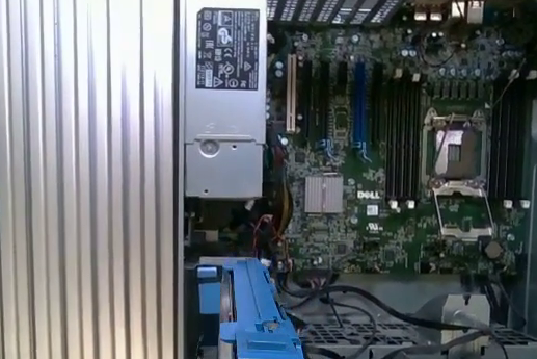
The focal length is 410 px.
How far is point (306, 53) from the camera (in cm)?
46.5
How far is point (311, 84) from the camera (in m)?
0.465
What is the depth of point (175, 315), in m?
0.332
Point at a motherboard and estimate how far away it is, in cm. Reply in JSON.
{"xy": [387, 139], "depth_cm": 46.9}
